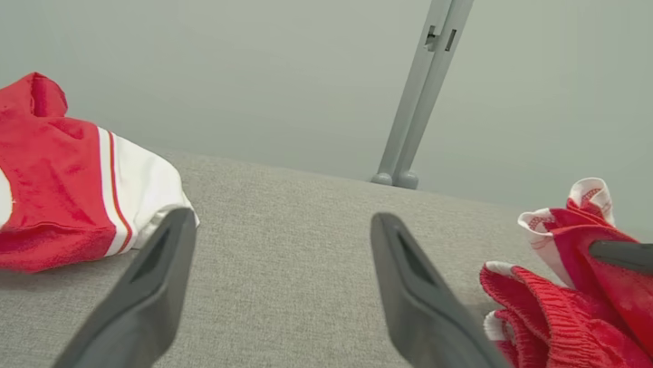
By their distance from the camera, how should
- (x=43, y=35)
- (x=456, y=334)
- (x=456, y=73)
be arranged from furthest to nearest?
(x=456, y=73) > (x=43, y=35) > (x=456, y=334)

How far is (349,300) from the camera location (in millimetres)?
292

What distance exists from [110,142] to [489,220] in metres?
0.357

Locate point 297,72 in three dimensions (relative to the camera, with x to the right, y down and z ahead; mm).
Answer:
(-47, -177, 712)

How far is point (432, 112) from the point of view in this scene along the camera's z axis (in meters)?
0.787

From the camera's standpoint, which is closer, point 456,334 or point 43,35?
point 456,334

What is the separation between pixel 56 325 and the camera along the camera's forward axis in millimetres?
220

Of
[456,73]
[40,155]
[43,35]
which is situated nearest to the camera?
[40,155]

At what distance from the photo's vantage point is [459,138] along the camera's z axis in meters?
0.817

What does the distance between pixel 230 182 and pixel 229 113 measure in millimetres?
353

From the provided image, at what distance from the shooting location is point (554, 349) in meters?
0.229

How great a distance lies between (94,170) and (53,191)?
0.029 metres

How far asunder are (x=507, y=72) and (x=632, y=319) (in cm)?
61.1

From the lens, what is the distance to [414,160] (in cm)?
82.8

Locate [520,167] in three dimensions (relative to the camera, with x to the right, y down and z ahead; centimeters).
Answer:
(35.2, -3.0, 86.0)

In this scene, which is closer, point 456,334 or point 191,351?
point 456,334

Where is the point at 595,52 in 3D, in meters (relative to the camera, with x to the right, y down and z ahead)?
(0.431, -0.212, 0.770)

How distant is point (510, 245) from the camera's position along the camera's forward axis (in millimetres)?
414

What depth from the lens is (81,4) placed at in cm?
62.3

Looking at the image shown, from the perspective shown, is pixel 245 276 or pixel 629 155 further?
pixel 629 155

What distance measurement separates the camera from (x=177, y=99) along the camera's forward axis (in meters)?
0.707

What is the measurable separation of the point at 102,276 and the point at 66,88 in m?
0.547

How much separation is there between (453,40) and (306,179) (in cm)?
41.9
